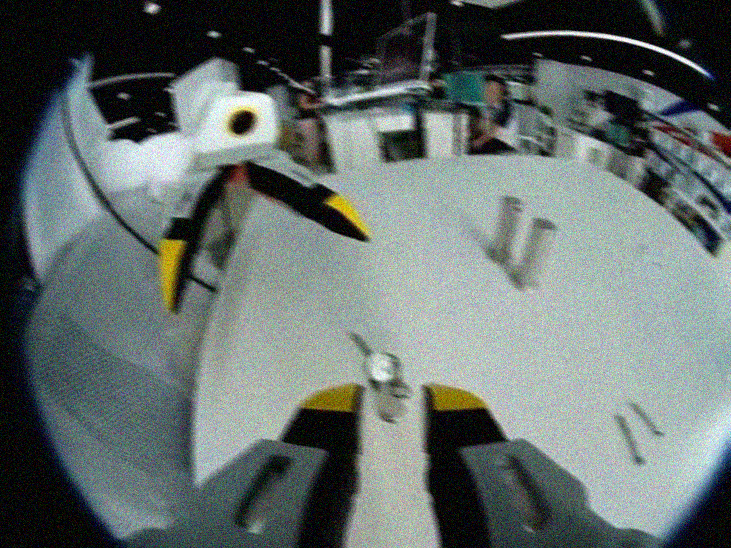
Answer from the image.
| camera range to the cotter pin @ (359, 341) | 16.6cm |
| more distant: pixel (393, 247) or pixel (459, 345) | Pixel (393, 247) |
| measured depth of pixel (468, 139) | 189.1cm |
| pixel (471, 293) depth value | 19.3cm |
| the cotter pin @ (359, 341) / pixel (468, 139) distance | 234.6cm |
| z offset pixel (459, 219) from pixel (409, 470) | 18.3cm |
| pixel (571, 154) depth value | 205.2cm |
